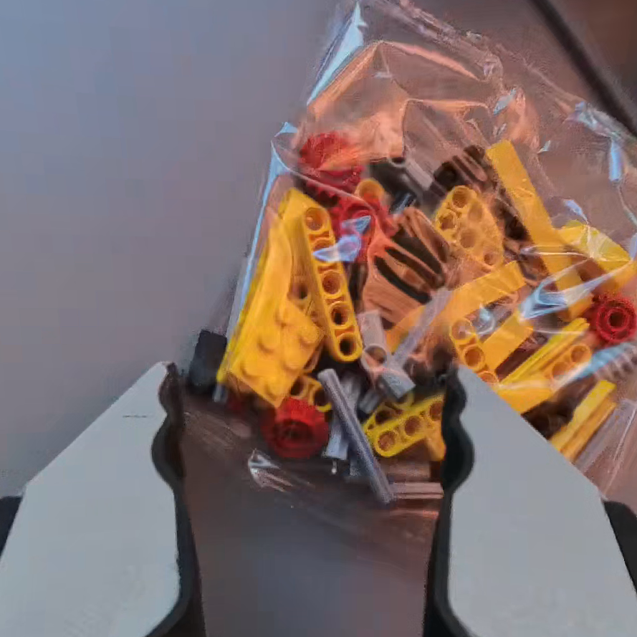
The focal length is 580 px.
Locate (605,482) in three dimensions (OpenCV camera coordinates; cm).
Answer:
(9.1, 5.3, 17.5)

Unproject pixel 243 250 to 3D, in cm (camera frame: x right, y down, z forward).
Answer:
(-2.0, -1.6, 16.2)

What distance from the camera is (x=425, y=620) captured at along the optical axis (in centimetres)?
7.8

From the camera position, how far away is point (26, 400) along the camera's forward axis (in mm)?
144

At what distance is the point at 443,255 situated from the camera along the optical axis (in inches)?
6.55

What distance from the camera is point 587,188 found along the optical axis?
0.19m

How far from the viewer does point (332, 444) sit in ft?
0.49

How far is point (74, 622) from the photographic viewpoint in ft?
0.21

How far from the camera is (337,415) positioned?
0.15 m

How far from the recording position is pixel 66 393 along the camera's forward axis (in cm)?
14.6

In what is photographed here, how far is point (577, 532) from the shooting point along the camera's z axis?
0.08m
